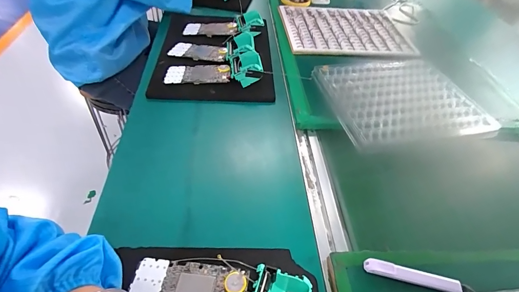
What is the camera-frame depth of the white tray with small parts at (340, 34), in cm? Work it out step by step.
Edges: (286, 35), (408, 40)
Physical size across the view ≈ 32.4 cm
Size in pixels = √((408 − 286)² + (40 − 35)²) = 122 px
Focal length ≈ 300 px
Depth = focal length × physical size ÷ size in pixels = 300 × 32.4 ÷ 122 = 79.7 cm
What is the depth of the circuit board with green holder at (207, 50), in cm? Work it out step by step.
Edges: (167, 55), (254, 41)
Physical size across the view ≈ 19.8 cm
Size in pixels = √((254 − 167)² + (55 − 41)²) = 88 px
Depth = focal length × physical size ÷ size in pixels = 300 × 19.8 ÷ 88 = 67.5 cm
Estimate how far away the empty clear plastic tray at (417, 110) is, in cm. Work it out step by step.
Edges: (312, 72), (499, 128)
Physical size across the view ≈ 39.0 cm
Size in pixels = √((499 − 312)² + (128 − 72)²) = 195 px
Depth = focal length × physical size ÷ size in pixels = 300 × 39.0 ÷ 195 = 60.0 cm
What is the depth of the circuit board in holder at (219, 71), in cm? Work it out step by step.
Edges: (164, 83), (258, 65)
Physical size across the view ≈ 19.5 cm
Size in pixels = √((258 − 164)² + (83 − 65)²) = 96 px
Depth = focal length × physical size ÷ size in pixels = 300 × 19.5 ÷ 96 = 60.9 cm
